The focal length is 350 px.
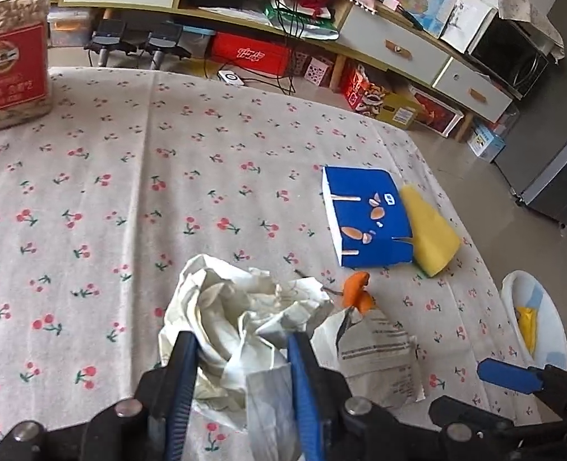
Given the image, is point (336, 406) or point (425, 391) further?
point (425, 391)

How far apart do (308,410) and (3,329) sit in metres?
0.183

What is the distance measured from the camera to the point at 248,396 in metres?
0.090

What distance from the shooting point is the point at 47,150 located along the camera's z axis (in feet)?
0.777

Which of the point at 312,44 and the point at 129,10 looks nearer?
the point at 129,10

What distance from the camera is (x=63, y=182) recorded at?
0.735ft

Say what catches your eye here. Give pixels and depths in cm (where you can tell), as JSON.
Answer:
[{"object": "wrapper", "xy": [373, 357], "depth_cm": 20.2}, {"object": "crumpled white paper wad", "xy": [240, 317]}, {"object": "yellow sponge", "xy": [430, 236], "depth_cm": 30.9}, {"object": "blue box", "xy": [368, 218], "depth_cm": 29.4}, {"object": "cherry-print tablecloth", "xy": [31, 251], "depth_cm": 18.4}, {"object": "red-labelled jar", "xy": [0, 49], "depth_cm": 17.8}]

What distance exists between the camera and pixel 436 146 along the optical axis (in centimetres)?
138.5

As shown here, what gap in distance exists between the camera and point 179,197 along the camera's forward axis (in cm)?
26.4

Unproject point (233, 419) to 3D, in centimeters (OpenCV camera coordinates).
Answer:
(-1.8, 7.2, 11.7)

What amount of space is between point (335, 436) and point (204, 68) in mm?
1172

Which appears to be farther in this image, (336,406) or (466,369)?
(466,369)

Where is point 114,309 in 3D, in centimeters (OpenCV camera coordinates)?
(-10.1, 4.6, 18.5)

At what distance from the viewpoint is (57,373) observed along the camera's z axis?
14.8 cm

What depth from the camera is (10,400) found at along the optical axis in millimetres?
126

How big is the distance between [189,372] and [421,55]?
1396 millimetres

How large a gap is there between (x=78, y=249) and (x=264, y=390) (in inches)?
6.76

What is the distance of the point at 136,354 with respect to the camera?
175mm
